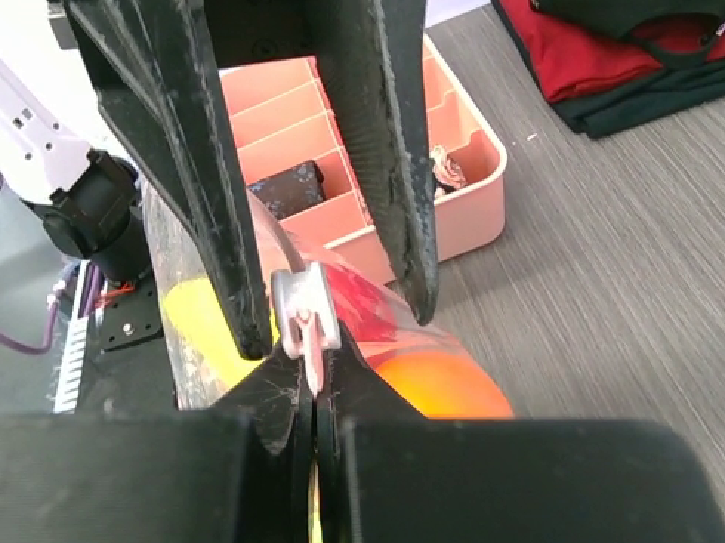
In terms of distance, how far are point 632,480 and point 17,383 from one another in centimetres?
64.6

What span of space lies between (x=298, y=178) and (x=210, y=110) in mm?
406

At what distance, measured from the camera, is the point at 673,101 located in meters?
0.517

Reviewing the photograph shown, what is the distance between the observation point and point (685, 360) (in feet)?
1.303

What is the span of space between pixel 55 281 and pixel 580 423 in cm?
70.1

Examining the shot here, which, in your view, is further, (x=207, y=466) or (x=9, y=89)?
(x=9, y=89)

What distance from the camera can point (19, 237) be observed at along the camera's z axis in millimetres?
708

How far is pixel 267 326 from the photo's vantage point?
0.321 feet

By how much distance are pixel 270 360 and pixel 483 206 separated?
36.3 cm

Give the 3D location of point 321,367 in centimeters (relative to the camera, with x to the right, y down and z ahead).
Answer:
(-0.7, 1.7, 10.4)

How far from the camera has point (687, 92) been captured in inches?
20.28

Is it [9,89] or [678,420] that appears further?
[9,89]

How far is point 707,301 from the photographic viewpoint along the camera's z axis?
1.364ft

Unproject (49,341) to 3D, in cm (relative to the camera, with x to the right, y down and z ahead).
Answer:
(-32.2, 7.2, 57.8)

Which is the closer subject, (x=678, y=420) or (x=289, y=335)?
(x=289, y=335)

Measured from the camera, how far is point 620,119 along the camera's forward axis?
523 mm

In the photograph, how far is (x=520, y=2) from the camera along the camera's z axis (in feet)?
2.041

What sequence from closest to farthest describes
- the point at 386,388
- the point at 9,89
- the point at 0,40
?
the point at 386,388
the point at 9,89
the point at 0,40

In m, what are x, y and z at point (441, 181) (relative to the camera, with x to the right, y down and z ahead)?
(0.058, -0.067, 0.435)

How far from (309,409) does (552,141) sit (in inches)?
20.22

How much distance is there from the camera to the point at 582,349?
0.422 meters

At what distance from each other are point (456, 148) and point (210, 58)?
409 mm

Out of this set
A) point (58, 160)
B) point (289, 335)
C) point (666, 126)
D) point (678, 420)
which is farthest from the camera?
point (666, 126)
